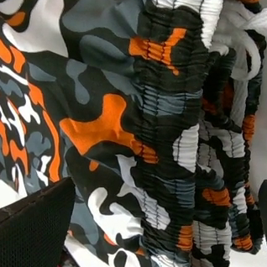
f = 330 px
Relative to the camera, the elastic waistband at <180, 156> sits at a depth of 127 millimetres.
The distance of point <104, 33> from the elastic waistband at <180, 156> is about 55 millimetres.
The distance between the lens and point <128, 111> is 133 millimetres.
